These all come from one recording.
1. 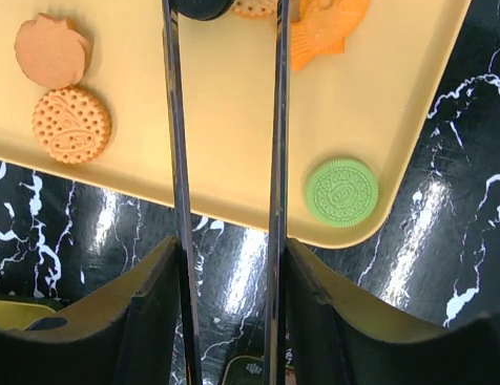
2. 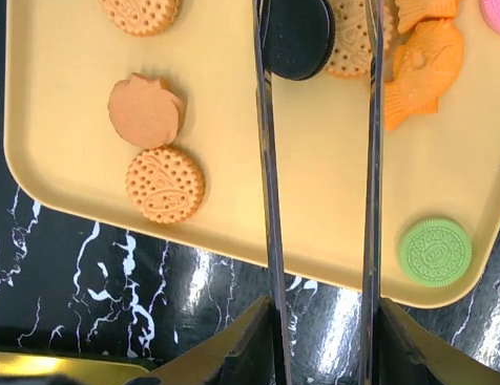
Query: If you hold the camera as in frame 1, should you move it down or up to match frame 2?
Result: up
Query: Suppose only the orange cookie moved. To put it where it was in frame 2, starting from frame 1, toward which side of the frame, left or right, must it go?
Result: right
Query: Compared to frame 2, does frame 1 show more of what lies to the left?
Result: no
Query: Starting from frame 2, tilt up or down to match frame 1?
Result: down
